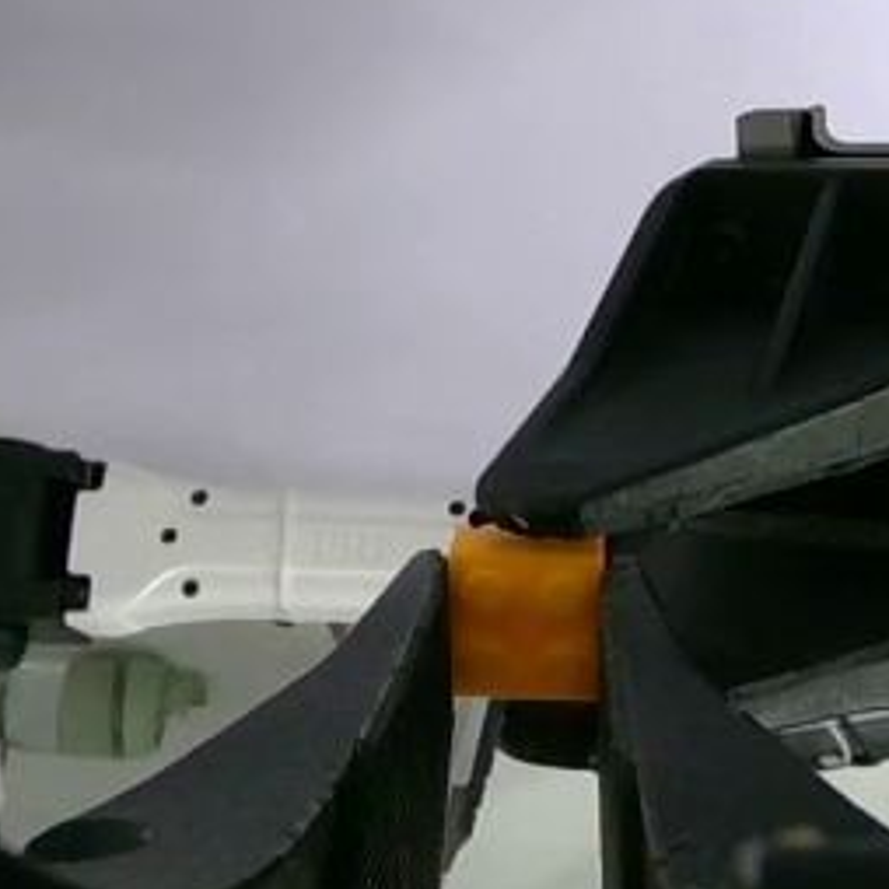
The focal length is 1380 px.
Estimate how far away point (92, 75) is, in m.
0.737
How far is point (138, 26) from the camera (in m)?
0.721
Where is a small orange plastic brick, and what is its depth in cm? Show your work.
Pixel: (526, 593)
Endpoints: (523, 699), (529, 542)
Apparent size = sqrt((529 - 523)^2 + (699 - 542)^2) = 157 px
Real size ≈ 1.7 cm
Distance from the camera = focal length * real size / apparent size = 1380 * 1.7 / 157 = 14.9 cm
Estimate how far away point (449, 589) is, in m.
0.138
